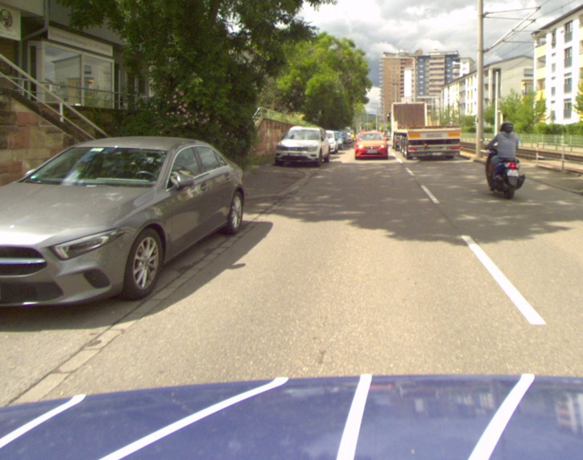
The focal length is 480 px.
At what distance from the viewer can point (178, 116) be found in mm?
12371

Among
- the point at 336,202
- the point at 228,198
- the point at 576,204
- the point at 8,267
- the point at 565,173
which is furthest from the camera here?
the point at 565,173

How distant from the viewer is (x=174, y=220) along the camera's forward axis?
5332 millimetres

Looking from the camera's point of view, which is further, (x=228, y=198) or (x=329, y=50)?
(x=329, y=50)

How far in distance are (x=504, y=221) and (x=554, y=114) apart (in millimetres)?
51392

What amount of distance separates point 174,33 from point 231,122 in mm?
2693

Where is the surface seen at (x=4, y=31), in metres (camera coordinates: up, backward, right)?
(5.24, -13.05, -7.37)

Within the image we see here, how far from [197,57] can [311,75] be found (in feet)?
95.0

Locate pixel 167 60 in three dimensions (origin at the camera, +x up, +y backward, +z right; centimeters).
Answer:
(448, -1266, -321)

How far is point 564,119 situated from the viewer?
153 ft

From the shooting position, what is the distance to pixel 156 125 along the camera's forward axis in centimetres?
1202

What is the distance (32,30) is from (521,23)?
19321 millimetres

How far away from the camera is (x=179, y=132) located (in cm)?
1231

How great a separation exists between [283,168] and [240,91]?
23.4ft

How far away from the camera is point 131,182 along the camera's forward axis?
6633 millimetres

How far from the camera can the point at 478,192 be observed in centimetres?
1090

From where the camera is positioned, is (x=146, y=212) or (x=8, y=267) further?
(x=146, y=212)

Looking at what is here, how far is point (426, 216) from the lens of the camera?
837 cm

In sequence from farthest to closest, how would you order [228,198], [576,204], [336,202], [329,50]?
1. [329,50]
2. [336,202]
3. [576,204]
4. [228,198]

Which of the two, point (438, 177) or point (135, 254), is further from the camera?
point (438, 177)

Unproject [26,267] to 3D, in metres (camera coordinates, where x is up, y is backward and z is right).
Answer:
(-0.23, -4.01, -1.91)

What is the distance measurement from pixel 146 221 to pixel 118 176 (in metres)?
1.88

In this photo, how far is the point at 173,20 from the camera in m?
10.9
